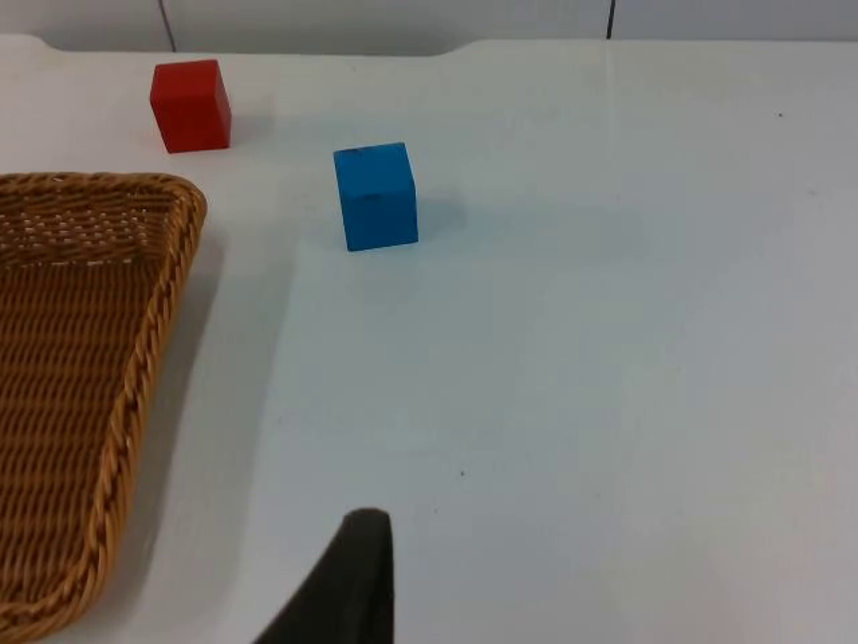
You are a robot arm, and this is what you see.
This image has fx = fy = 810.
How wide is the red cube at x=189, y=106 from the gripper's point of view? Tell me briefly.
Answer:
Probably around 0.057 m.
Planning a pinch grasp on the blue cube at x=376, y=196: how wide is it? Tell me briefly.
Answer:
It measures about 0.050 m.
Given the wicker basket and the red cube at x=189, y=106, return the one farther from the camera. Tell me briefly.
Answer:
The more distant is the red cube.
